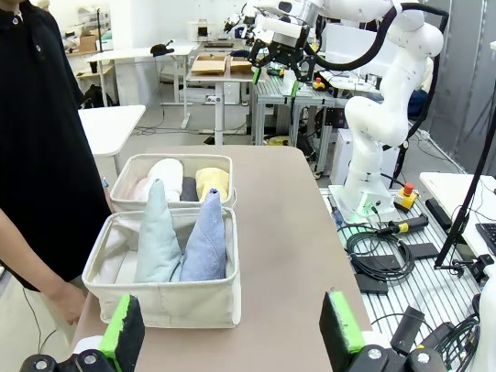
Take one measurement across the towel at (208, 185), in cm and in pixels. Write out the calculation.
True span ≈ 8.3 cm
Endpoints: (196, 185), (228, 185)
Span in pixels = 228 - 196 = 32 px
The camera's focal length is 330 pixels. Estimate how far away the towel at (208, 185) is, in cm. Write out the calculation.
Distance from the camera = focal length · true span / span in pixels = 330 · 8.3 / 32 = 85.6 cm
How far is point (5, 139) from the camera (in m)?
0.510
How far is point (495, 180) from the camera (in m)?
1.249
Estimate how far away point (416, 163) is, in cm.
323.4
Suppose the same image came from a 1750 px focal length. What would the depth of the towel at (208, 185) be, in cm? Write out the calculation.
Distance from the camera = focal length · true span / span in pixels = 1750 · 8.3 / 32 = 453.9 cm
